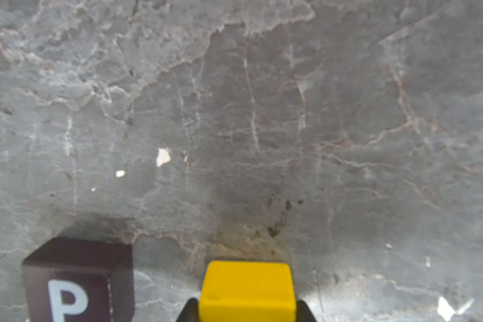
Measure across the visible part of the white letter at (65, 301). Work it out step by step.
True span ≈ 1.3 cm
Edges: (50, 304), (88, 299)
Span in pixels = √((88 − 50)² + (304 − 299)²) = 38 px
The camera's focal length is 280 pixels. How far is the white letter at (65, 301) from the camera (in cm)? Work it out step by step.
Depth = focal length × true span / span in pixels = 280 × 1.3 / 38 = 9.6 cm
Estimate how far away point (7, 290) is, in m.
0.110
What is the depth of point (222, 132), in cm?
8.8
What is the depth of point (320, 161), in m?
0.088
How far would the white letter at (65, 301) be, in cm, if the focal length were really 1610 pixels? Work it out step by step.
Depth = focal length × true span / span in pixels = 1610 × 1.3 / 38 = 55.1 cm
